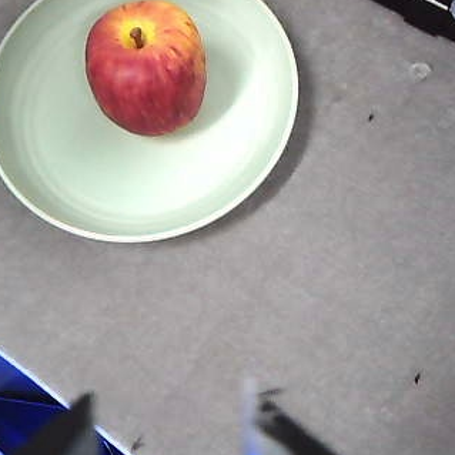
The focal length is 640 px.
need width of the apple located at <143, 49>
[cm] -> The apple located at <143, 49>: about 6.8 cm.
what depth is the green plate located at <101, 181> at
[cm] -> The depth is 41.4 cm.
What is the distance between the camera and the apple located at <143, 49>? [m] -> Maybe 0.361 m.
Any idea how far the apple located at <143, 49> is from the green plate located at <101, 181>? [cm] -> About 8.9 cm apart.
